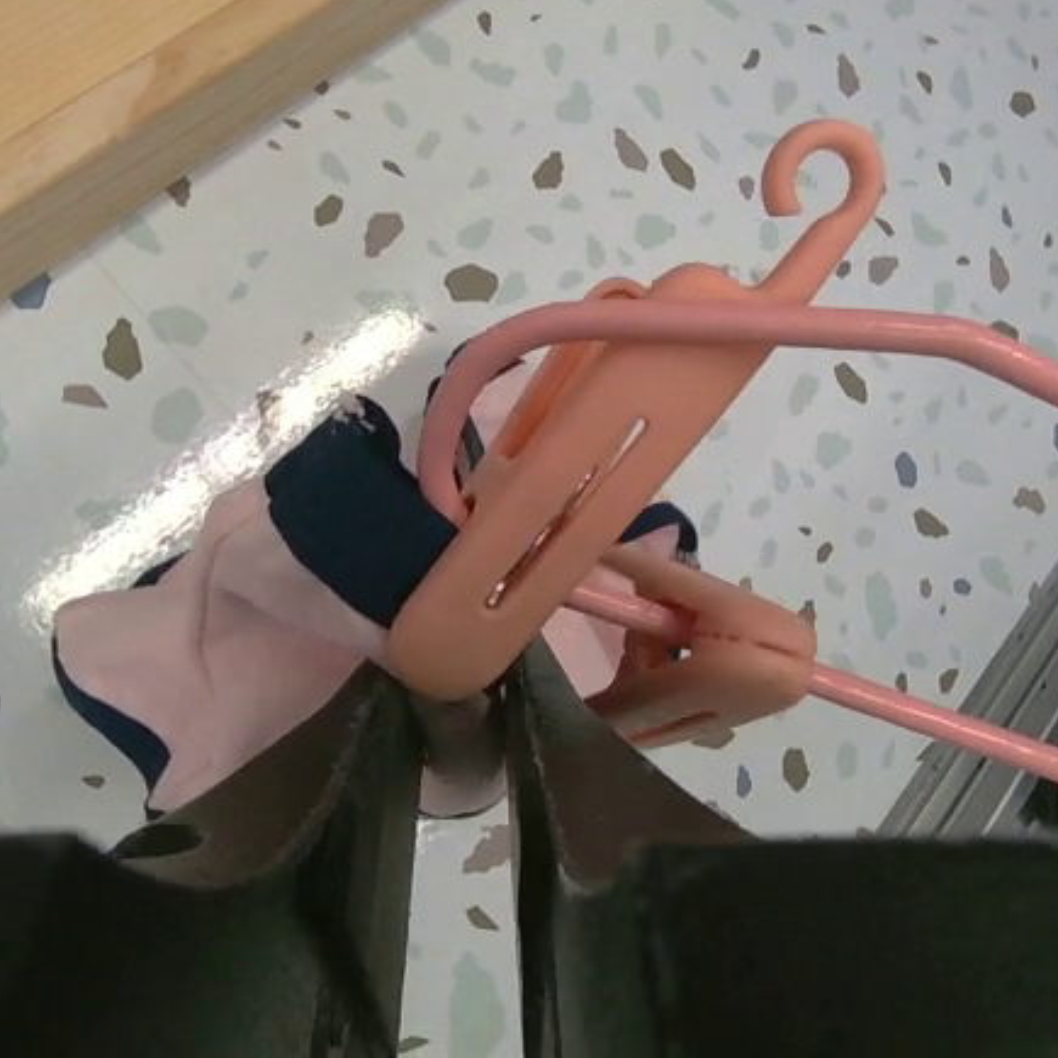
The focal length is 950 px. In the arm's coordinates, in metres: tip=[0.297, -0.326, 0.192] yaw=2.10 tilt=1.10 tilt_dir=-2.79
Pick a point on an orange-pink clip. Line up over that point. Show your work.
Orange-pink clip: pixel (599, 439)
Going straight down, the gripper lands at: (469, 638)
Gap right in the image ≈ -0.001 m
Gap up in the image ≈ 0.019 m
Image right, in the arm's axes = (cos(yaw), sin(yaw)) = (cos(2.10), sin(2.10)) = (-0.505, 0.863)
Image up, in the arm's axes = (-sin(yaw), cos(yaw)) = (-0.863, -0.505)
Move = gap right × image right + gap up × image up = -0.001 × (-0.505, 0.863) + 0.019 × (-0.863, -0.505) = (-0.016, -0.010) m
New position = tip + move = (0.297, -0.326) + (-0.016, -0.010) = (0.281, -0.336) m
Distance to move = √((-0.016)² + (-0.010)²) = 0.019 m
Lined up to begin with (within 0.02 m)? 0.019 < 0.02, so yes
